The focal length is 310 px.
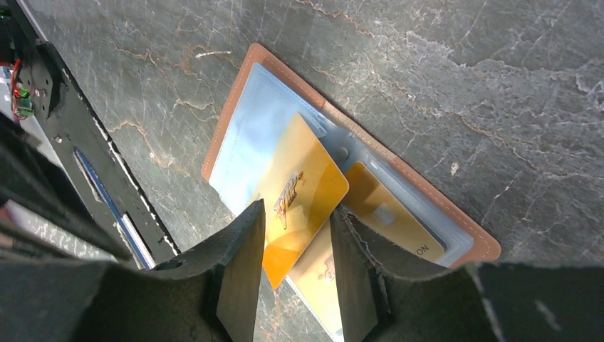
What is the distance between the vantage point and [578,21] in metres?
0.099

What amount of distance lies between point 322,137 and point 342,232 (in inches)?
2.66

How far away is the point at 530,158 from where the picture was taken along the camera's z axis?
115mm

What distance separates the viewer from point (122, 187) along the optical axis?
0.309 meters

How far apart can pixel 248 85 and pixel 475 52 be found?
0.115 meters

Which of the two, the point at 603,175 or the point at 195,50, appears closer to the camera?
the point at 603,175

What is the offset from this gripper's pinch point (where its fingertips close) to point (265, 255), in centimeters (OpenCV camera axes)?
(-1.9, 3.2, 2.9)

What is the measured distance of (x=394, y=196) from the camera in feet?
0.445

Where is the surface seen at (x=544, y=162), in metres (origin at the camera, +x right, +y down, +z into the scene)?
(0.090, -0.003, 0.112)

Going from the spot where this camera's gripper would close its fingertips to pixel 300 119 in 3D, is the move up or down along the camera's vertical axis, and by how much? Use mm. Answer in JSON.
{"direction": "up", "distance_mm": 44}

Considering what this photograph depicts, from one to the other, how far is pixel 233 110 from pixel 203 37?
0.168ft

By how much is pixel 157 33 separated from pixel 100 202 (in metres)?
0.212

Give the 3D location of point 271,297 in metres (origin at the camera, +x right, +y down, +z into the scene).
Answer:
(-0.021, 0.089, 0.218)

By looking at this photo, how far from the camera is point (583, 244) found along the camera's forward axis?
11.2 centimetres

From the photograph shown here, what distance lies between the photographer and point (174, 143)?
0.240 meters

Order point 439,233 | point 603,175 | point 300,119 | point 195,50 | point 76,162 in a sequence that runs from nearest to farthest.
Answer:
1. point 603,175
2. point 439,233
3. point 300,119
4. point 195,50
5. point 76,162

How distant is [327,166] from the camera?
14.0cm

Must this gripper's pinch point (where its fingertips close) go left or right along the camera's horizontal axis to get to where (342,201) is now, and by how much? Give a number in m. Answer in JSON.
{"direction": "right", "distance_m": 0.022}

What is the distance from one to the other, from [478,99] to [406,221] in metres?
0.057

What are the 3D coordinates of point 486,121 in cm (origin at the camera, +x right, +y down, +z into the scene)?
(7.3, -2.0, 12.0)

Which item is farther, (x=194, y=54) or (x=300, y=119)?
(x=194, y=54)

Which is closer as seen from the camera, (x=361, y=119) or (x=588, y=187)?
(x=588, y=187)

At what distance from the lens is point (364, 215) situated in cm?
14.4

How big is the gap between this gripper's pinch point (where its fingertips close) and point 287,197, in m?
0.015

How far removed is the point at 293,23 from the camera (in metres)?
0.158

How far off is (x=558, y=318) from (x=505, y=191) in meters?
0.108

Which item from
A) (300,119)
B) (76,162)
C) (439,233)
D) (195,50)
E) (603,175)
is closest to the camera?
(603,175)
